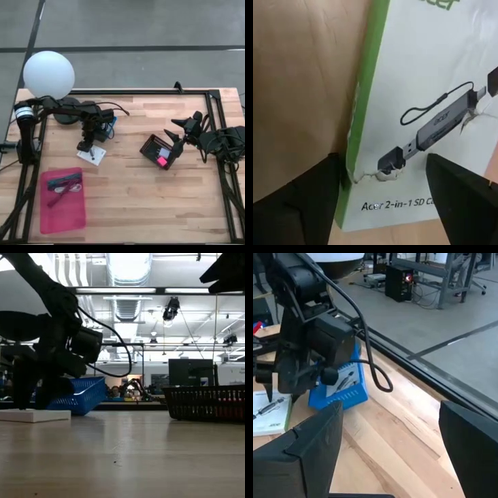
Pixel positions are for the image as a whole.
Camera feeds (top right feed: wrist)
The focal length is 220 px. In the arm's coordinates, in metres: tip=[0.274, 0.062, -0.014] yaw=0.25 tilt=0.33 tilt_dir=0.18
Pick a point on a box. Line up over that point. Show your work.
Box: pixel (443, 102)
Where the gripper would land: (384, 163)
Offset right in the image ≈ 0.023 m
Offset up in the image ≈ 0.031 m
Image right, in the arm's axes = (cos(yaw), sin(yaw)) = (cos(0.25), sin(0.25)) = (0.969, 0.247)
Image up, in the arm's axes = (-sin(yaw), cos(yaw)) = (-0.247, 0.969)
Move = offset right × image right + offset up × image up = 0.023 × (0.969, 0.247) + 0.031 × (-0.247, 0.969) = (0.015, 0.036) m
Target = tip + move = (0.274, 0.062) + (0.015, 0.036) = (0.289, 0.098) m
Distance to move = √(0.015² + 0.036²) = 0.039 m
Lined up before moving (within 0.02 m)? 0.039 ≥ 0.02, so no
